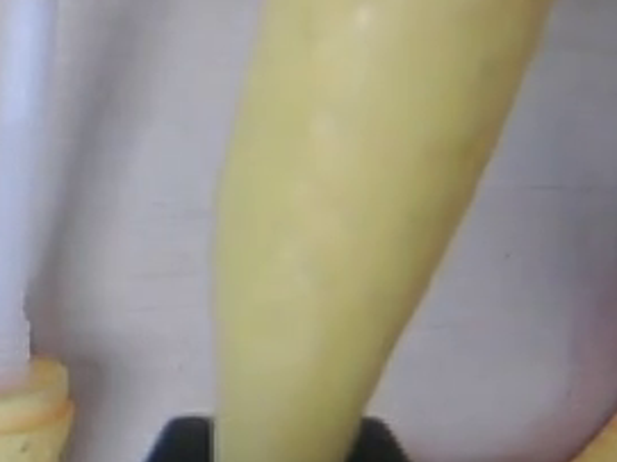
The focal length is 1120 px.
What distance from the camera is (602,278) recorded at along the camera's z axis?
0.348 m

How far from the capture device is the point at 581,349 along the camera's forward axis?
1.147 feet

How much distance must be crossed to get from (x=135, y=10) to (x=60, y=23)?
0.066ft

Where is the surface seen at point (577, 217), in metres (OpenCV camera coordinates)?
(0.081, -0.004, 0.342)

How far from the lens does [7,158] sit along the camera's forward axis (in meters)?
0.287

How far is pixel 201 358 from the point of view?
1.024ft

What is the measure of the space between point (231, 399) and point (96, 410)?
0.215 meters

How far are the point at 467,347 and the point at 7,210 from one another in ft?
0.461

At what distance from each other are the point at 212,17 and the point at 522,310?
129mm

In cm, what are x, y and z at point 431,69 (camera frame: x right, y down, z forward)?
(0.9, -1.2, 8.3)

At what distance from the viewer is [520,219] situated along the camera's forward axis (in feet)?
1.104

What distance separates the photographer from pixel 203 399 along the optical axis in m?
0.314

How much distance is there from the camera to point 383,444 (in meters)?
0.110

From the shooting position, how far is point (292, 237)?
0.090 metres

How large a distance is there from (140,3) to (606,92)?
0.469ft

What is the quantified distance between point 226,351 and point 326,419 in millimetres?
10

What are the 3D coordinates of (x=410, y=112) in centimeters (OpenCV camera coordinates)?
(0.8, -0.9, 8.5)

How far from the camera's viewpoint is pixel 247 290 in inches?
3.72
